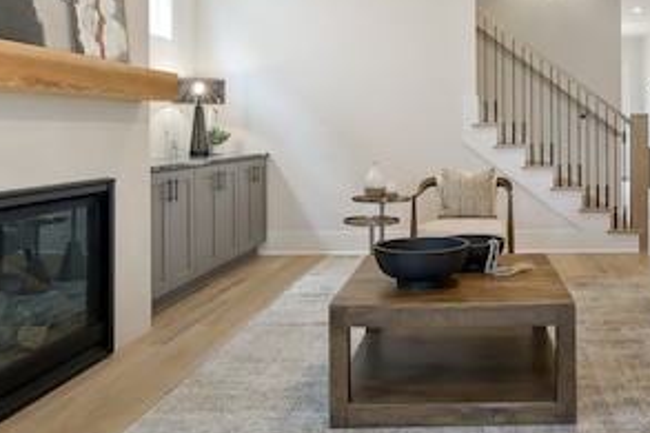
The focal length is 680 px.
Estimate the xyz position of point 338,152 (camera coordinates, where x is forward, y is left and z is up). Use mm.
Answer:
(6290, -146, 594)

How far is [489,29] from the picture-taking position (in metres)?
6.50

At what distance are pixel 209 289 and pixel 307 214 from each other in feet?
4.64

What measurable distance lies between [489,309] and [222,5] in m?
4.62

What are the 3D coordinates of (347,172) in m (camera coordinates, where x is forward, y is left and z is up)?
(6.31, -0.23, 0.41)

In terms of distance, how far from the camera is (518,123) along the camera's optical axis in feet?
21.6

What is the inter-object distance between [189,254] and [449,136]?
2448mm

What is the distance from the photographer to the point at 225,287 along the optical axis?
5.36m

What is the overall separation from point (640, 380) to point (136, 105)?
297cm

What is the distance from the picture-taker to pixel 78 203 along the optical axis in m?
3.60

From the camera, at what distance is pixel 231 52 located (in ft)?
20.8

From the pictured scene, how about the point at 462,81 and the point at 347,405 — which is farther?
the point at 462,81

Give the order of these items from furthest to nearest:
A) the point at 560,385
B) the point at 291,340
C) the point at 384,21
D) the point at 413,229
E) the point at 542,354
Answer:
1. the point at 384,21
2. the point at 413,229
3. the point at 291,340
4. the point at 542,354
5. the point at 560,385

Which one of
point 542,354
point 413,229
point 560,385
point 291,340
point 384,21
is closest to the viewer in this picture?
point 560,385

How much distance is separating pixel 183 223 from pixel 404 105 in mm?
2265

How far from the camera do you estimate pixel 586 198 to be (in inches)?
240

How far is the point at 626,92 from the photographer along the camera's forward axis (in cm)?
1485

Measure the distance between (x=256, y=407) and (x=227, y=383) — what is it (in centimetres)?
35

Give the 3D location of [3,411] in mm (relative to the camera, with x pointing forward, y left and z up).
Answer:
(3137, 1220, -741)

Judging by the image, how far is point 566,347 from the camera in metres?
2.55

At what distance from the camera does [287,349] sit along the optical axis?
380cm

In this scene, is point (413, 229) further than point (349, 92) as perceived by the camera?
No

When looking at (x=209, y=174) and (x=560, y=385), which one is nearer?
(x=560, y=385)
